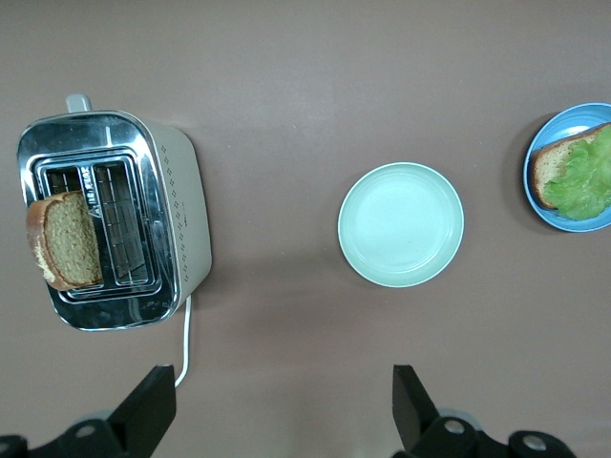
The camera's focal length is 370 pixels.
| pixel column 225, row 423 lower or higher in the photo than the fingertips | lower |
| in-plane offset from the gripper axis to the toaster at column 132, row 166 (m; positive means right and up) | (-0.182, 0.114) |
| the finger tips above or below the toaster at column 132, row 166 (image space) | below |
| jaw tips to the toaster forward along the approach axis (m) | 0.247 |
